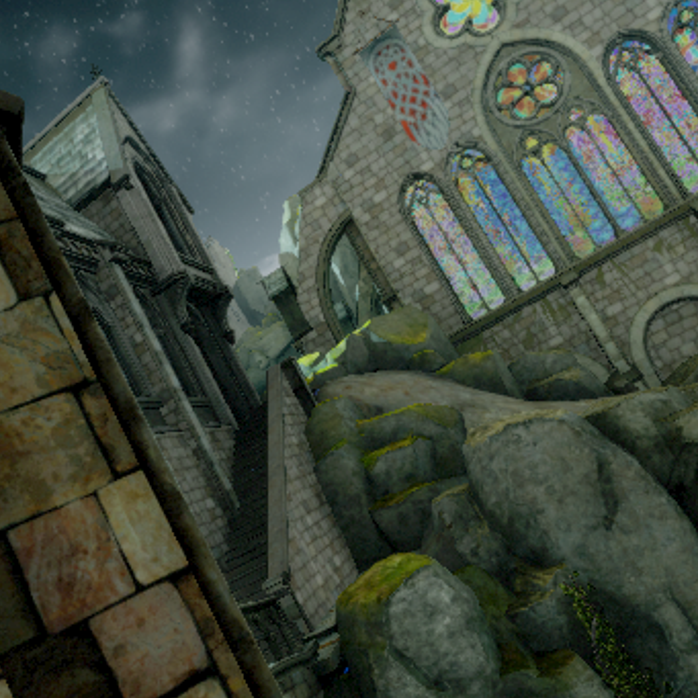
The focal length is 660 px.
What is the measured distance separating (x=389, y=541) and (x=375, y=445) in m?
3.29

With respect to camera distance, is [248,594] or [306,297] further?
[306,297]

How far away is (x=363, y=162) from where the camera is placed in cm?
3099

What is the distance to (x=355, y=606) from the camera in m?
12.0

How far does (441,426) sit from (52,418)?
18.2 meters

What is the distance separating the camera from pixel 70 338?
2818 millimetres

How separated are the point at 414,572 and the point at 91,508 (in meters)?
10.2

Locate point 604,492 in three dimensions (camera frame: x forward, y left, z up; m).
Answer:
(13.70, -4.88, -2.92)

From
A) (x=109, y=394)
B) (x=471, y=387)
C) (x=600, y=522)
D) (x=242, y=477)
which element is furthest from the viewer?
(x=471, y=387)

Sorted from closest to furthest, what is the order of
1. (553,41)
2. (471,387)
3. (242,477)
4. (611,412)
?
1. (611,412)
2. (242,477)
3. (471,387)
4. (553,41)

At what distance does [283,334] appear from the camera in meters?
53.5

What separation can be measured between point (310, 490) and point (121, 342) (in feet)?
23.4

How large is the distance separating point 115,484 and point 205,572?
1.78ft

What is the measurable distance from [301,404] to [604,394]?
398 inches

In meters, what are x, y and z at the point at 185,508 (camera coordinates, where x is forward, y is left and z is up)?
(2.69, 0.71, -0.69)

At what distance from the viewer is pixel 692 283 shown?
2757 cm

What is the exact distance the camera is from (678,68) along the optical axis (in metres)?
28.6

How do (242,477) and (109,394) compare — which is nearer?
(109,394)

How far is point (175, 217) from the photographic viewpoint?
26541mm

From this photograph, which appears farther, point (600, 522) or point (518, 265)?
point (518, 265)

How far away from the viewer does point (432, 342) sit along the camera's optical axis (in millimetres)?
26896

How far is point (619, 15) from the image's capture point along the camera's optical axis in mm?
29241

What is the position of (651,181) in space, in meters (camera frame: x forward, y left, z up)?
(28.59, -11.13, 6.09)
